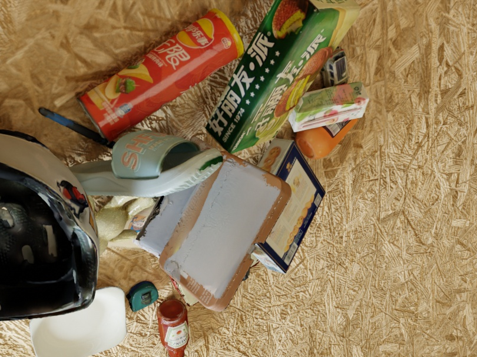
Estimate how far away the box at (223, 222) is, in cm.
73.5
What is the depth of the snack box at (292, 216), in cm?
95.0
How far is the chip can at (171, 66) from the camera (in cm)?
69.6
